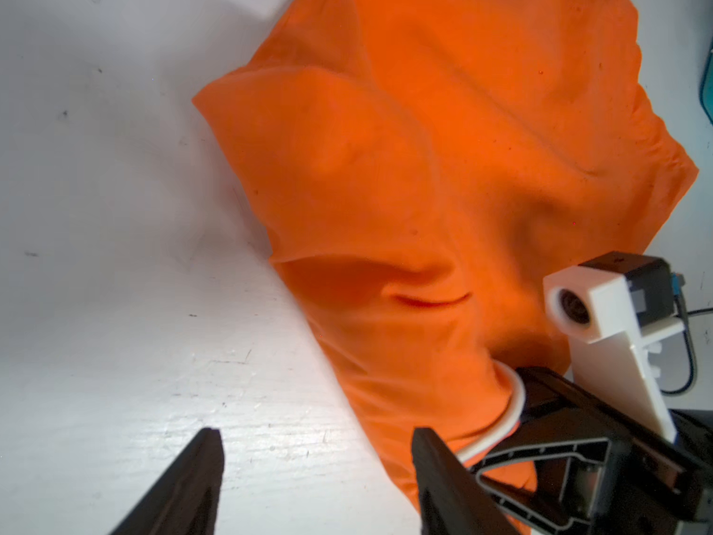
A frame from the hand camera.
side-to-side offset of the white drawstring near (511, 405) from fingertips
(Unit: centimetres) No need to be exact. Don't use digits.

Right nine centimetres.

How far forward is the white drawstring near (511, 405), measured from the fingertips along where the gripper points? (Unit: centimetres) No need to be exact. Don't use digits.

Five centimetres.

